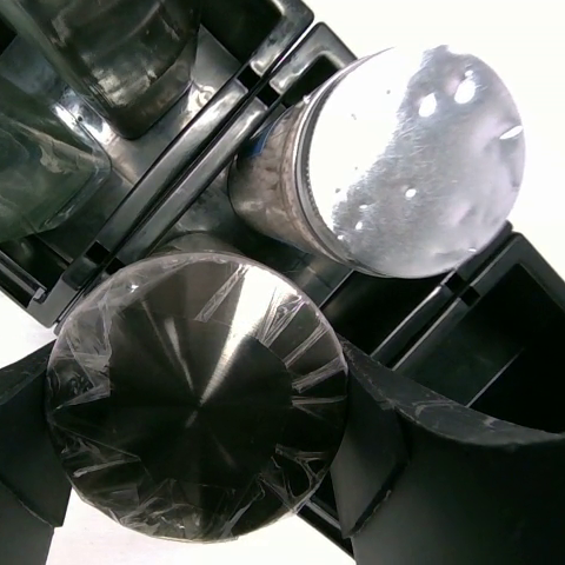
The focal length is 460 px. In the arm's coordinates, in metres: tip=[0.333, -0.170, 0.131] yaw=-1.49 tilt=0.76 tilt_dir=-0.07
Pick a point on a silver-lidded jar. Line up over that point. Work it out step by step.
Silver-lidded jar: pixel (195, 406)
Spot straight below the gripper: (205, 338)
Offset right in the image ≈ -0.006 m
Offset up in the image ≈ -0.004 m
Image right, in the arm's axes = (cos(yaw), sin(yaw)) = (cos(-1.49), sin(-1.49)) = (0.081, -0.997)
Image up, in the arm's axes = (-sin(yaw), cos(yaw)) = (0.997, 0.081)
Move = offset right · image right + offset up · image up = -0.006 · (0.081, -0.997) + (-0.004) · (0.997, 0.081) = (-0.004, 0.006) m
New position = tip + move = (0.333, -0.170) + (-0.004, 0.006) = (0.329, -0.164) m
Distance to move = √((-0.004)² + 0.006²) = 0.007 m
Lined up before the move (within 0.02 m)? 0.007 < 0.02, so yes
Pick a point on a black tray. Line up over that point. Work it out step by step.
Black tray: pixel (166, 159)
Spot straight below the gripper: (205, 338)
Offset right in the image ≈ -0.011 m
Offset up in the image ≈ 0.062 m
Image right, in the arm's axes = (cos(yaw), sin(yaw)) = (cos(-1.49), sin(-1.49)) = (0.081, -0.997)
Image up, in the arm's axes = (-sin(yaw), cos(yaw)) = (0.997, 0.081)
Move = offset right · image right + offset up · image up = -0.011 · (0.081, -0.997) + 0.062 · (0.997, 0.081) = (0.061, 0.016) m
New position = tip + move = (0.333, -0.170) + (0.061, 0.016) = (0.394, -0.154) m
Distance to move = √(0.061² + 0.016²) = 0.063 m
Lined up before the move (within 0.02 m)? 0.063 ≥ 0.02, so no
